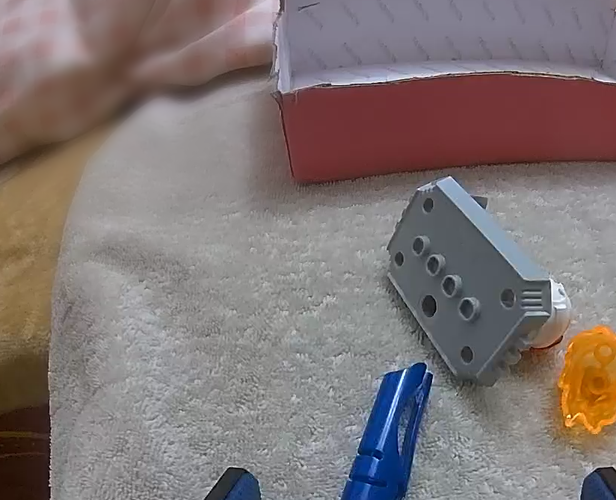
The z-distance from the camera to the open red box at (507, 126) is 20 cm.
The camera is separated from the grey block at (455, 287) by 13 cm.
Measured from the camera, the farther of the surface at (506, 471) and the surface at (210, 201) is the surface at (210, 201).
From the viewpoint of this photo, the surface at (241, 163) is 25 cm away.
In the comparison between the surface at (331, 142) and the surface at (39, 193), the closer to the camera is the surface at (331, 142).
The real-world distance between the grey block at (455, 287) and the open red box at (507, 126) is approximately 11 cm.
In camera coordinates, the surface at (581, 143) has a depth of 21 cm.
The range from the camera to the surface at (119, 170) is 25 cm.
